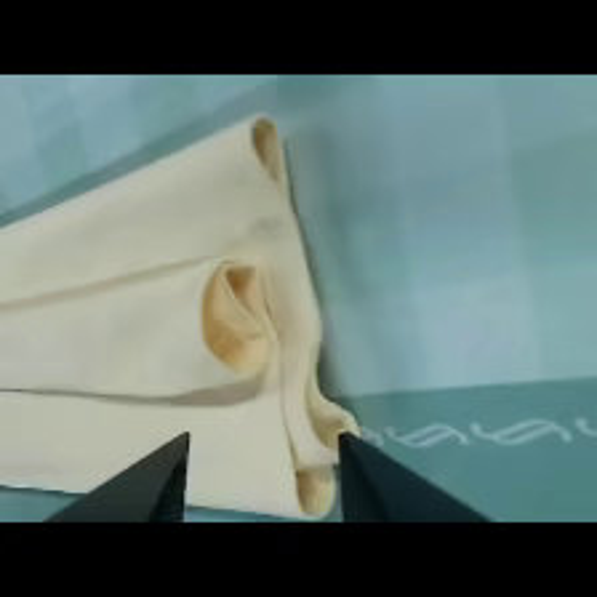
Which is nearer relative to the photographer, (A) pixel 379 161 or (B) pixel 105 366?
(A) pixel 379 161

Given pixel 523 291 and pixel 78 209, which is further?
pixel 78 209

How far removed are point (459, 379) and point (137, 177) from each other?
0.168 meters

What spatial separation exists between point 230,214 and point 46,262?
0.413 feet

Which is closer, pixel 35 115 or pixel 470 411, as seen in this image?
pixel 470 411

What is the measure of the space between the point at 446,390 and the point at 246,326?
86mm

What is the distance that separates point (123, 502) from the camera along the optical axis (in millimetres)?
139

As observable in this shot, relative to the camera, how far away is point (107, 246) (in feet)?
0.991

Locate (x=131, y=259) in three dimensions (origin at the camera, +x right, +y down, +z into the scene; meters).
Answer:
(-0.061, -0.035, 0.295)

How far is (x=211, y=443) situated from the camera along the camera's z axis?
0.295m

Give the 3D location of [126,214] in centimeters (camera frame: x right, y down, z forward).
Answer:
(-6.3, -5.5, 28.8)

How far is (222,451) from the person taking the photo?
0.954 feet

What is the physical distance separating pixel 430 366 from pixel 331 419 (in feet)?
0.158

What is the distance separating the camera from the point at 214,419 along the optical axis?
0.293 meters

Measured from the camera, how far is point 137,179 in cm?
28.2

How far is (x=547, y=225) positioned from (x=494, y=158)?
0.028m

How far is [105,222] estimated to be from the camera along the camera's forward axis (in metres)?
0.298

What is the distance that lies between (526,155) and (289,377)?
12.4cm

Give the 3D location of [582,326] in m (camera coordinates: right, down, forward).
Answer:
(0.106, -0.002, 0.201)

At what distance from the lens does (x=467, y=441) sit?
235 millimetres

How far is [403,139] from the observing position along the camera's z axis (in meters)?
0.218
